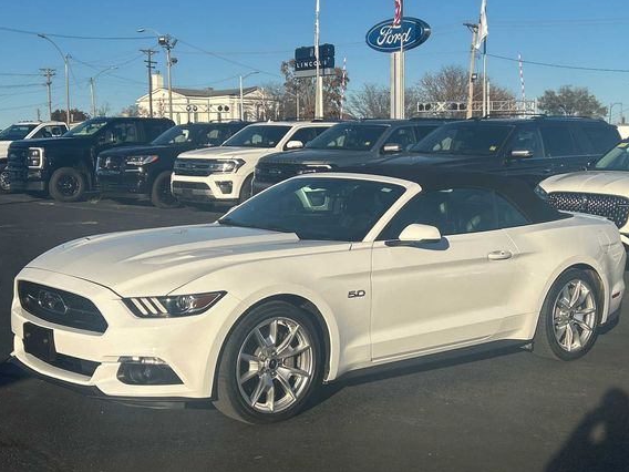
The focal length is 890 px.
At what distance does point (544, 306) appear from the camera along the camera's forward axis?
6636mm

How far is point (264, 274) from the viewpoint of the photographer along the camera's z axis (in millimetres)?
5167

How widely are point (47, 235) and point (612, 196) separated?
8569 millimetres

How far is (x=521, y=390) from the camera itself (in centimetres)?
599

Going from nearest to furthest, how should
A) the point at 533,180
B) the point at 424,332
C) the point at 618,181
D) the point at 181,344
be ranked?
the point at 181,344
the point at 424,332
the point at 618,181
the point at 533,180

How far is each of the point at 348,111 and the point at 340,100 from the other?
52.8 inches

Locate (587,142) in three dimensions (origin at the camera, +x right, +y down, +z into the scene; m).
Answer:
(4.36, -1.50, 14.18)

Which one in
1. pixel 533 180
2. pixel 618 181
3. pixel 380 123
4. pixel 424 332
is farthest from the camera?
pixel 380 123

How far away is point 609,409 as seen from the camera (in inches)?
221

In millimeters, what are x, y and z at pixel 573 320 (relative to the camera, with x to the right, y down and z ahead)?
(1996, 654, 6844)

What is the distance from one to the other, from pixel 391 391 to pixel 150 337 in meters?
1.85

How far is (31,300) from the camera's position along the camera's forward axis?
5.43 m

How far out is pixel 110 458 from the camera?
4.66 meters

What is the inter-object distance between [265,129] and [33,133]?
9.82 m

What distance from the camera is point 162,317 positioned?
4884 mm

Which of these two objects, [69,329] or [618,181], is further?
[618,181]

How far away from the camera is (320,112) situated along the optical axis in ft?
112

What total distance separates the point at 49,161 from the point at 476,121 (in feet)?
35.9

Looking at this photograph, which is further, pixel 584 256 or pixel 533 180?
pixel 533 180

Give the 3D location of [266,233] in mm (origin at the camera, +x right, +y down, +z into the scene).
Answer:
(-327, -19, 6011)

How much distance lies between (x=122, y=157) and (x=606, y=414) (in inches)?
591

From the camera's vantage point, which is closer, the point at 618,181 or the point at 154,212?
the point at 618,181

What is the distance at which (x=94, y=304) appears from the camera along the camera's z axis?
16.1ft
